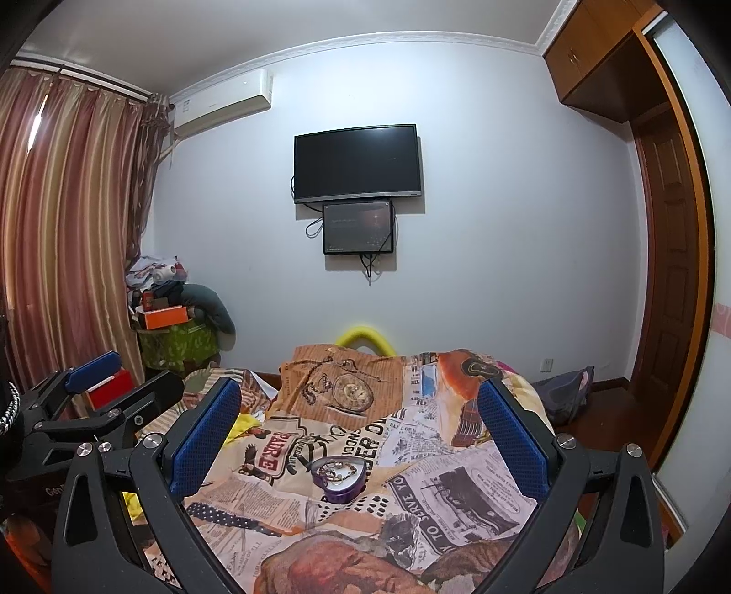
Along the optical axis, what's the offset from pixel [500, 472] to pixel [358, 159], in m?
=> That's about 1.04 m.
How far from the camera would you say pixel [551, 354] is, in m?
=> Estimated at 1.49 m.
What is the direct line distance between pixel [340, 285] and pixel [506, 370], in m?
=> Straight line: 1.07 m.
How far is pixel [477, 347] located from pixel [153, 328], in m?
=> That's roughly 1.98 m.
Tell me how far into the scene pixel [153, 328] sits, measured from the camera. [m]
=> 1.40 m, roughly.
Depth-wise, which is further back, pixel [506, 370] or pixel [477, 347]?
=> That's pixel [477, 347].
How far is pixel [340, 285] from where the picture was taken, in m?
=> The depth is 1.65 m.
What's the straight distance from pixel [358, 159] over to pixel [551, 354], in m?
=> Around 1.69 m.
